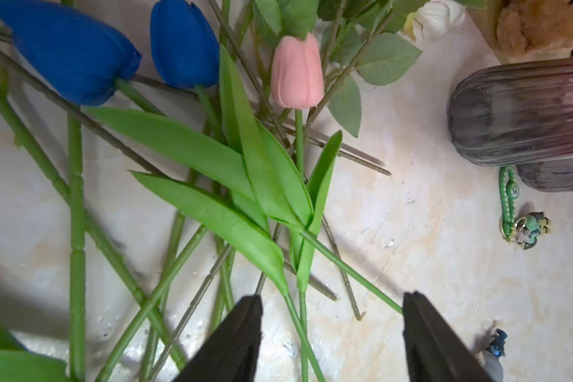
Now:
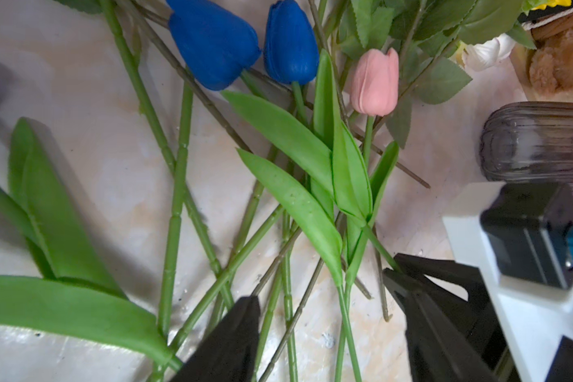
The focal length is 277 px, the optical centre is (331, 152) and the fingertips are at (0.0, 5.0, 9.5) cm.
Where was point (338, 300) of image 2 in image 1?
[289, 309]
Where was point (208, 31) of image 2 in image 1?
[54, 41]
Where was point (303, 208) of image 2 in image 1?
[224, 221]
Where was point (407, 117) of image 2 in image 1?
[355, 103]
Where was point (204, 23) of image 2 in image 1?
[47, 33]
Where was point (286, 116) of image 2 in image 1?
[178, 125]
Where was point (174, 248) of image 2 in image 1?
[80, 285]
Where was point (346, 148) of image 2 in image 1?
[269, 150]
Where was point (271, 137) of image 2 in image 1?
[165, 150]
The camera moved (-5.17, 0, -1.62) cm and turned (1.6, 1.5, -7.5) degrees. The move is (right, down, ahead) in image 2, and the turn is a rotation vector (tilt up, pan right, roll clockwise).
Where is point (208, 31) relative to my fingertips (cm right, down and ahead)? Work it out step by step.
Same point in image 1: (54, 41)
Lens distortion: small
With the camera's turn undone = (54, 41) rotated by (-1.6, -1.5, 7.5) degrees = (60, 11)
Parallax in x = 60 - 208 = -148 px
Pixels from centre = 60 - 331 = -271 px
Depth = (focal length * move right - pixels from centre * move ahead) / parallax = (277 * (-5.17) - (-271) * (-1.62)) / (-148) = (-1432.09 - 439.02) / (-148) = -1871.11 / (-148) = 12.6 cm
Right of the camera ≈ -5.6 cm
Down from the camera ≈ -5.2 cm
Offset = (right, down, depth) - fingertips = (-5.6, -5.2, 12.6) - (0.0, 5.0, 9.5) = (-5.6, -10.2, 3.1) cm
Would closing now pinch that exact spot? no
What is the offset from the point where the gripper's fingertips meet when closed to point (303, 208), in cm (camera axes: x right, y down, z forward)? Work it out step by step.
Same point in image 1: (224, 221)
Lens distortion: small
With the camera's turn undone = (224, 221) rotated by (-1.6, -1.5, 7.5) degrees = (206, 215)
Parallax in x = 206 - 303 = -97 px
Pixels from centre = 206 - 331 = -125 px
Depth = (focal length * move right - pixels from centre * move ahead) / parallax = (277 * (-5.17) - (-125) * (-1.62)) / (-97) = (-1432.09 - 202.5) / (-97) = -1634.59 / (-97) = 16.9 cm
Right of the camera ≈ -1.7 cm
Down from the camera ≈ 3.1 cm
Offset = (right, down, depth) - fingertips = (-1.7, 3.1, 16.9) - (0.0, 5.0, 9.5) = (-1.7, -1.9, 7.4) cm
Would closing now pinch that exact spot? no
